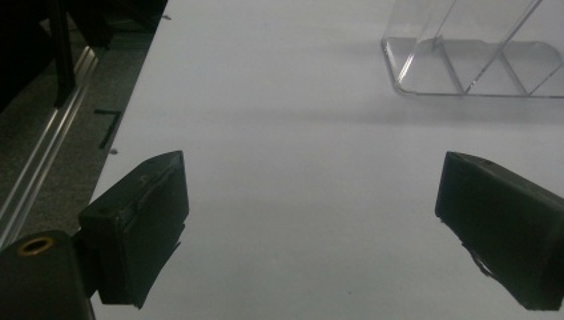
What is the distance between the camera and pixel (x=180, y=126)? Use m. Approximately 0.165m.
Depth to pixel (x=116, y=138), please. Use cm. Approximately 15.9cm.
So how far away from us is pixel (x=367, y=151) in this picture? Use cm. Approximately 16.0cm.
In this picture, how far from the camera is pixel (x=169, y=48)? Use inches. Approximately 8.0in.
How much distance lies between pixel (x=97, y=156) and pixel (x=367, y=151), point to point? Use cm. Approximately 103.5cm.
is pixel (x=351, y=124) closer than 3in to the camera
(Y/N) N.
